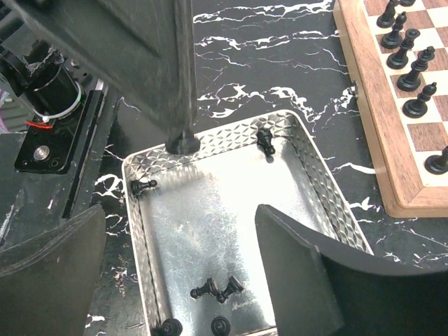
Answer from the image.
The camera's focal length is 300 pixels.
Query: Suppose the arm on whichever side of the frame is closer handles the pawn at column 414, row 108. Is that the left-side arm?
Result: no
Query: When the gripper slides sideways to push the pawn, which side of the gripper leads, right or left, from the camera's view?
Result: right
